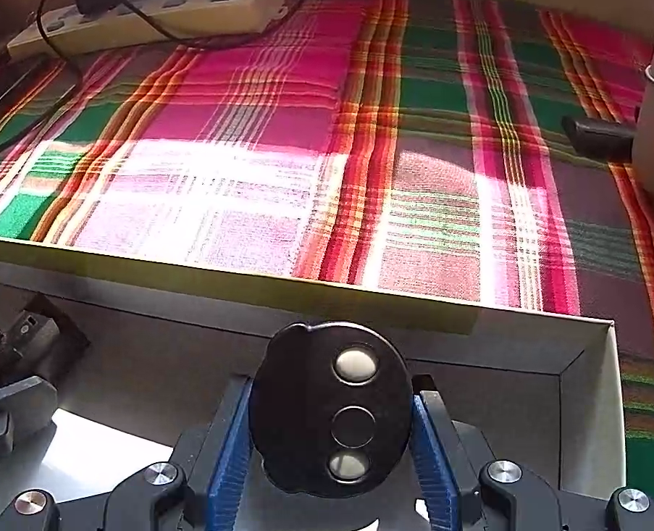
I want the one farther from the camera, point (x=624, y=130) or the black disc at (x=329, y=418).
point (x=624, y=130)

What depth does the camera see point (x=503, y=295) at? Give it in inches. Round it.
6

What's the z-distance of point (x=286, y=371) from the camera? Give it in inches. Round it.
4

distance from camera to point (x=562, y=450)? Give it in inches. Round it.
4

So how far away from us is point (x=83, y=159) in this picture? Give it in inches. Round it.
8

Where along the depth axis is point (x=476, y=356), counting from the camera? Give it in inches. Round it.
5

Please report the distance between the lens and point (x=316, y=520). Give it in inches. Round it.
4

